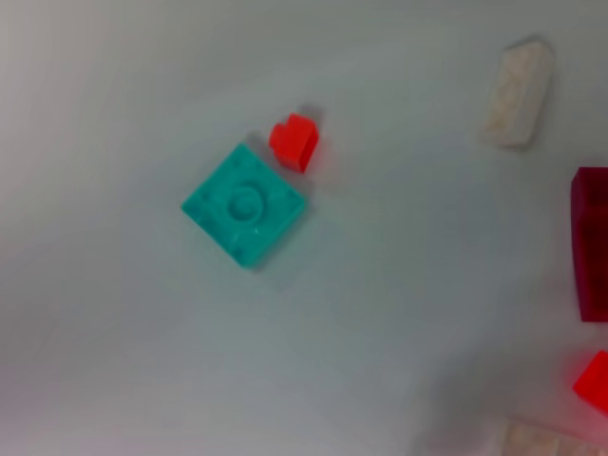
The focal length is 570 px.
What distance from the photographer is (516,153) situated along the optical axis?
7.87 inches

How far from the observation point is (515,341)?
7.52 inches

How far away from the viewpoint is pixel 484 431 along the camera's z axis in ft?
0.616

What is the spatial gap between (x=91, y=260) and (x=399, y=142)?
0.120m

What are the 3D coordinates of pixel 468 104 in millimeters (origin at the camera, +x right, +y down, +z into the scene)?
(56, -45, 204)

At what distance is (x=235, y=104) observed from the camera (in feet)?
0.704

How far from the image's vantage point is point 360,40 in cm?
21.3

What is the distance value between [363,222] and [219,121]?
6.6cm

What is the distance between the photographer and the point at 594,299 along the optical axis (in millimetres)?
180

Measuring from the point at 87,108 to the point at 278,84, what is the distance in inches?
2.91

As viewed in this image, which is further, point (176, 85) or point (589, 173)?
point (176, 85)

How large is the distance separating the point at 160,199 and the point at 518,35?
0.142 meters

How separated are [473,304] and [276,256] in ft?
0.227

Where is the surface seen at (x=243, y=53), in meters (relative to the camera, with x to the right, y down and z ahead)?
(-0.025, -0.067, 0.217)

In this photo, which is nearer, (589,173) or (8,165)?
(589,173)

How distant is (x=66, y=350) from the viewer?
207mm

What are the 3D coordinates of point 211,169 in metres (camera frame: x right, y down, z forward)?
(-0.036, -0.023, 0.212)

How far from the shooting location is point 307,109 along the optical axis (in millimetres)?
211

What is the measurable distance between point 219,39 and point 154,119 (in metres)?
0.039

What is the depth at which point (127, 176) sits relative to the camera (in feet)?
0.706
